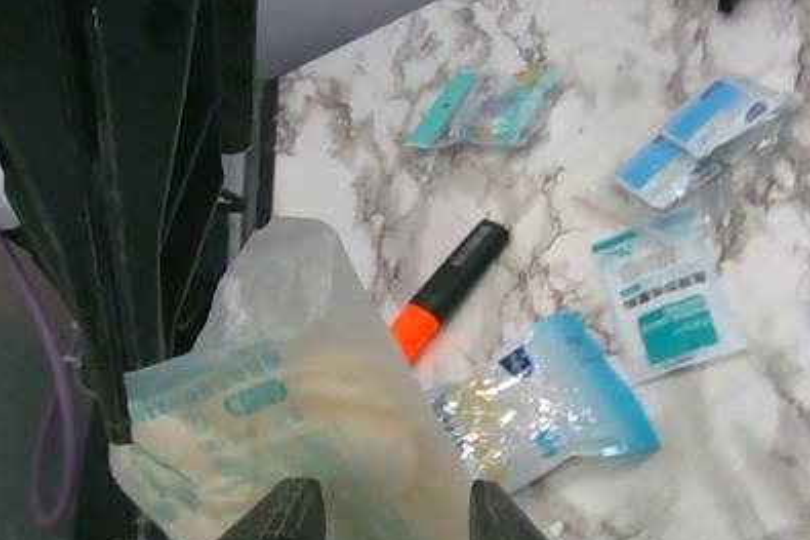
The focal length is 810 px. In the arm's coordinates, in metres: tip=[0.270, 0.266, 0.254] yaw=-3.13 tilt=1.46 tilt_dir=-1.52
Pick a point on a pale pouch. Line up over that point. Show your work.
Pale pouch: pixel (298, 387)
Spot straight below the gripper: (393, 499)
Error right in the image ≈ -0.006 m
Error up in the image ≈ 0.011 m
Image right, in the arm's axes = (cos(yaw), sin(yaw)) = (cos(-3.13), sin(-3.13)) = (-1.000, -0.012)
Image up, in the arm's axes = (-sin(yaw), cos(yaw)) = (0.012, -1.000)
Move = error right × image right + error up × image up = -0.006 × (-1.000, -0.012) + 0.011 × (0.012, -1.000) = (0.006, -0.011) m
Goal = tip + move = (0.270, 0.266) + (0.006, -0.011) = (0.276, 0.255) m
Length of the move = √(0.006² + (-0.011)²) = 0.013 m
Lined up to begin with (within 0.02 m)? 0.013 < 0.02, so yes
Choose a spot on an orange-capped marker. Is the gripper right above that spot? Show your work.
Orange-capped marker: pixel (433, 304)
Spot straight below the gripper: (393, 499)
Error right in the image ≈ -0.083 m, ignoring height (the point only appears right of the landing spot because of the viewpoint)
Error up in the image ≈ 0.243 m
Image right, in the arm's axes = (cos(yaw), sin(yaw)) = (cos(-3.13), sin(-3.13)) = (-1.000, -0.012)
Image up, in the arm's axes = (-sin(yaw), cos(yaw)) = (0.012, -1.000)
Move = error right × image right + error up × image up = -0.083 × (-1.000, -0.012) + 0.243 × (0.012, -1.000) = (0.086, -0.242) m
Goal = tip + move = (0.270, 0.266) + (0.086, -0.242) = (0.356, 0.024) m
Length of the move = √(0.086² + (-0.242)²) = 0.257 m
Lined up (within 0.02 m)? 0.257 ≥ 0.02, so no
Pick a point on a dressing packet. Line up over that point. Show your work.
Dressing packet: pixel (671, 306)
Spot straight below the gripper: (393, 499)
Error right in the image ≈ 0.048 m
Error up in the image ≈ 0.202 m
Image right, in the arm's axes = (cos(yaw), sin(yaw)) = (cos(-3.13), sin(-3.13)) = (-1.000, -0.012)
Image up, in the arm's axes = (-sin(yaw), cos(yaw)) = (0.012, -1.000)
Move = error right × image right + error up × image up = 0.048 × (-1.000, -0.012) + 0.202 × (0.012, -1.000) = (-0.046, -0.203) m
Goal = tip + move = (0.270, 0.266) + (-0.046, -0.203) = (0.224, 0.063) m
Length of the move = √((-0.046)² + (-0.203)²) = 0.208 m
Lined up to begin with (within 0.02 m)? 0.208 ≥ 0.02, so no
